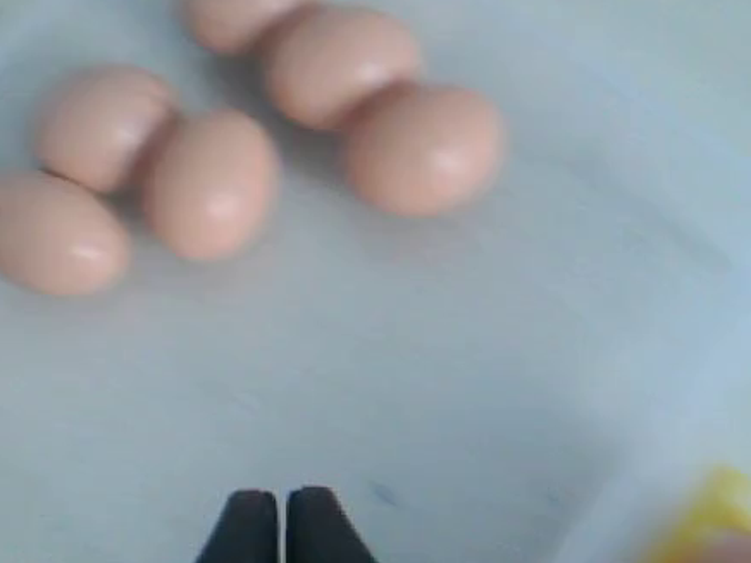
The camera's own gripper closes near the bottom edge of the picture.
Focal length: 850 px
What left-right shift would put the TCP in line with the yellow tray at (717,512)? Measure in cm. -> right by 14.0
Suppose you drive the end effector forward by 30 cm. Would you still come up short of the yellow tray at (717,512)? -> No
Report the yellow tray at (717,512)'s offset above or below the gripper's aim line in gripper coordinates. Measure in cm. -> down by 7.8
